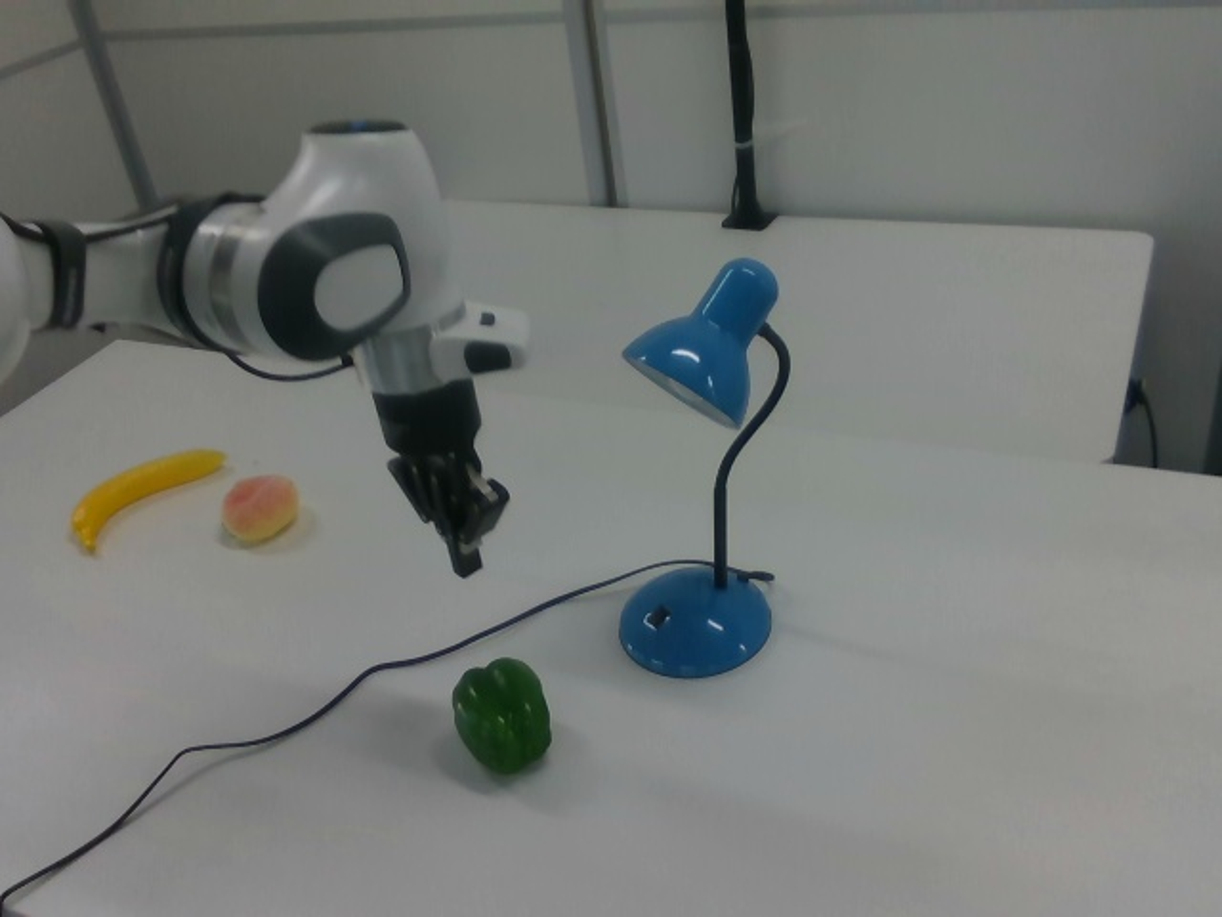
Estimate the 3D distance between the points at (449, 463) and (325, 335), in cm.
17.5
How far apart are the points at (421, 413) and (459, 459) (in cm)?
4.8
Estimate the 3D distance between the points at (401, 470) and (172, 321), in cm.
23.1
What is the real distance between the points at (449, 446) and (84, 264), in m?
0.270
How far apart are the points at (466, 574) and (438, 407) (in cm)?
16.3
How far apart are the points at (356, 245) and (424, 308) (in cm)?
8.8
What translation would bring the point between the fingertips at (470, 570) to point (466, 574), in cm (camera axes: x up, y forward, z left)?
-0.2, -1.1, 0.2
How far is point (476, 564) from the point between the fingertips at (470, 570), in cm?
1.7
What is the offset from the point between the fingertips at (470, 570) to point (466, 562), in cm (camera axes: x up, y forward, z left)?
0.8, -1.7, 0.1
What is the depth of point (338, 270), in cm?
70.9
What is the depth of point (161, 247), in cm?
74.3
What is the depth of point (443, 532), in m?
0.917
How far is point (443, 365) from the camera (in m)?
0.810
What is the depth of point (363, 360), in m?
0.812
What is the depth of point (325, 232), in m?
0.711
